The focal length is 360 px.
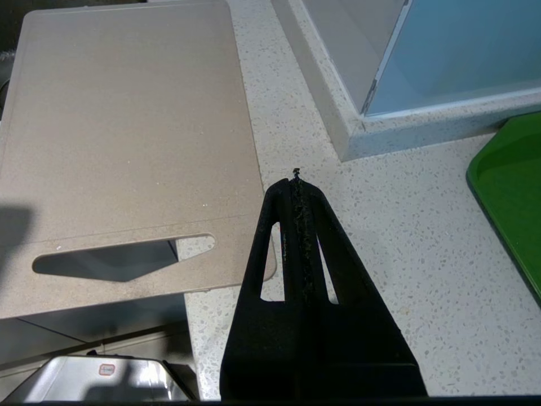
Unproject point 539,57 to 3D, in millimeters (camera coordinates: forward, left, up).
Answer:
(322, -234, 127)

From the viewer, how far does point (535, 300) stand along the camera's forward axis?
300 millimetres

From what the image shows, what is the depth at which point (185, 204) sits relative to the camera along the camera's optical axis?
0.321m

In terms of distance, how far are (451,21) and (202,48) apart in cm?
26.8

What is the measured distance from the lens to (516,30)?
0.285 m

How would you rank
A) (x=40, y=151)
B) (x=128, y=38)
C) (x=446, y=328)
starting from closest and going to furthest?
(x=446, y=328) < (x=40, y=151) < (x=128, y=38)

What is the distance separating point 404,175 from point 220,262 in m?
0.193

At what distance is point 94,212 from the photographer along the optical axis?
1.032 feet

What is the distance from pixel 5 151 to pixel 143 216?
0.162 m

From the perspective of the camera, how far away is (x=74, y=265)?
0.299 m

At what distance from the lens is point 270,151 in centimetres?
35.4

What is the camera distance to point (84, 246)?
300mm

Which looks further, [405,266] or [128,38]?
[128,38]

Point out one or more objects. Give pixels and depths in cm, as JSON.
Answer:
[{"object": "cutting board", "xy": [122, 140], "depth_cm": 35.2}]

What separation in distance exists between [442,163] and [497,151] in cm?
5.0

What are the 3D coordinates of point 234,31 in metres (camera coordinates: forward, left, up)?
(0.442, 0.045, 0.209)

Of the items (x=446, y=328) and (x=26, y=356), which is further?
(x=26, y=356)

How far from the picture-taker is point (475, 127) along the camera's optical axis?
1.191 ft
